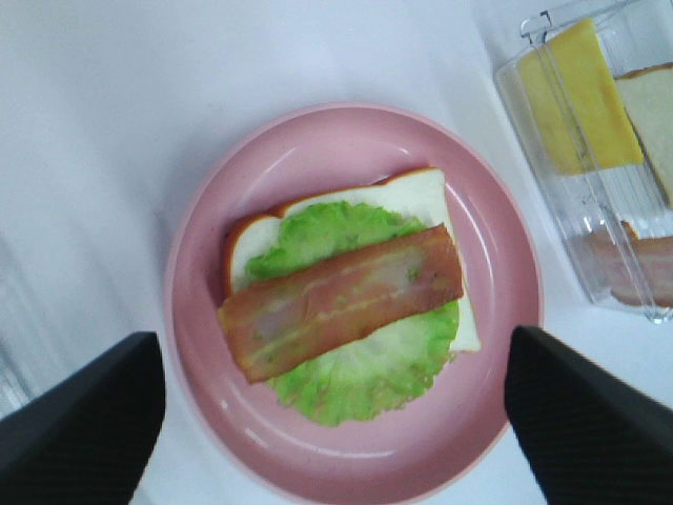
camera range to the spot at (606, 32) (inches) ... 15
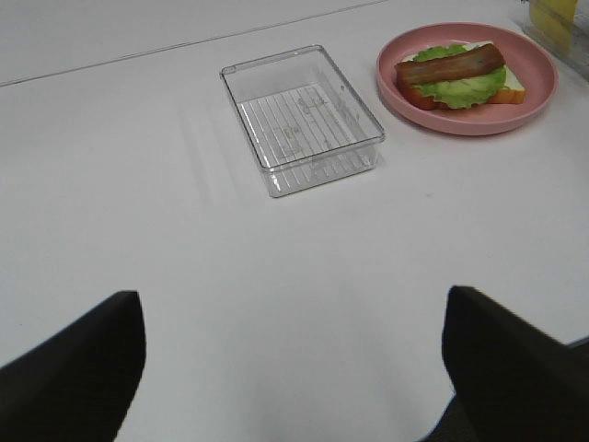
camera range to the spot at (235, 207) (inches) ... 19
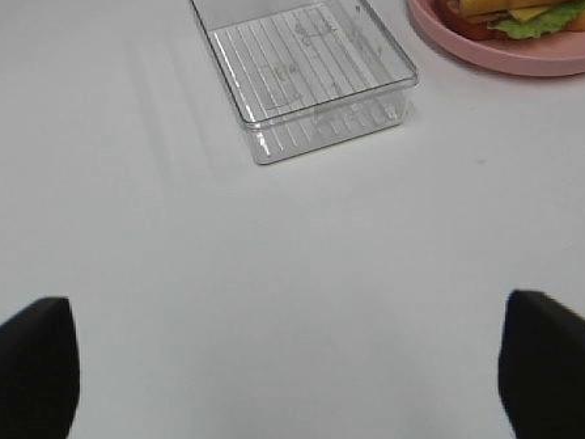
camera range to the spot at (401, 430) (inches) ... 14
